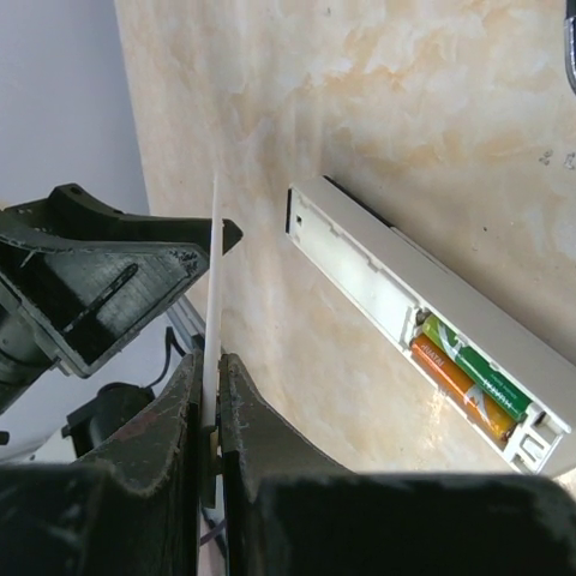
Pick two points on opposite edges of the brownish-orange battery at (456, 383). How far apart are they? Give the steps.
True size ≈ 4.3 cm
Endpoints: (412, 341), (509, 435)
Size in the image = √((509 - 412)² + (435 - 341)²) = 135 px
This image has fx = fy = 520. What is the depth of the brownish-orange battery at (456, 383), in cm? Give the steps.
Depth = focal length × true size / size in the image = 520 × 4.3 / 135 = 16.6 cm
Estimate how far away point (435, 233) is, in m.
0.19
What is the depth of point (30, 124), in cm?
62.1
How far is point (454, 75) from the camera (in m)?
0.16
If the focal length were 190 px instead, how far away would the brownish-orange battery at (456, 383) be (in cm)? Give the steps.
Depth = focal length × true size / size in the image = 190 × 4.3 / 135 = 6.1 cm
